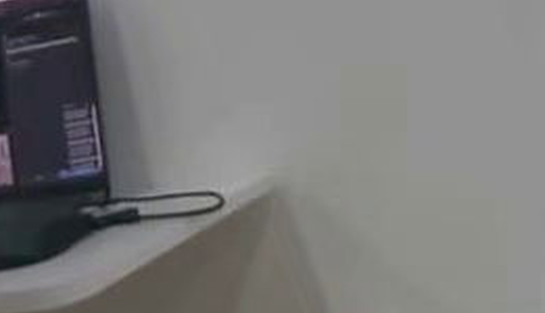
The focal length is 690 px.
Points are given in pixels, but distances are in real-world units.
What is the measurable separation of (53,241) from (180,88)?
296mm

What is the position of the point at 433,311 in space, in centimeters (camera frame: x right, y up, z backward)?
(17.6, -17.1, -73.3)

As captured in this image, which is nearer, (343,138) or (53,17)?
(343,138)

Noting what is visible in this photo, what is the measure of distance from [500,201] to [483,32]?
17.5 centimetres

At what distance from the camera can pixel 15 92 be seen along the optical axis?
0.859m

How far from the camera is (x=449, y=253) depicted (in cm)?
71.8

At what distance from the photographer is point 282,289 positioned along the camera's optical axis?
80.3cm

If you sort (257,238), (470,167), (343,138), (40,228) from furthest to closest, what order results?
(257,238)
(343,138)
(470,167)
(40,228)

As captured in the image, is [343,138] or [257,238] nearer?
[343,138]

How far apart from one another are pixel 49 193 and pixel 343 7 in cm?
39.5

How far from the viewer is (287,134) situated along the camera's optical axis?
777 mm

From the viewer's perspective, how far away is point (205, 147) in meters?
0.820

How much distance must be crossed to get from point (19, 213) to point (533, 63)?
483mm

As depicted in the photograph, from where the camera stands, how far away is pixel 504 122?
0.679 metres

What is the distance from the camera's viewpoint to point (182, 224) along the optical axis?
1.945 feet

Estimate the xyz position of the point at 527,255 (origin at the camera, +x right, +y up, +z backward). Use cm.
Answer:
(26.6, -10.4, -68.4)

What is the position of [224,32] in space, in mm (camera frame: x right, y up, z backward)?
(-49, 137, -794)

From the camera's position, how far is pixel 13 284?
0.501 meters

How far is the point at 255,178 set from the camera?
31.36 inches

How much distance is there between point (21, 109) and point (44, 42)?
0.081 meters

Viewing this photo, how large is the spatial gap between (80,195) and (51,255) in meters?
0.256

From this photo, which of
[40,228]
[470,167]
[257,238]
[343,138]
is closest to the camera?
[40,228]
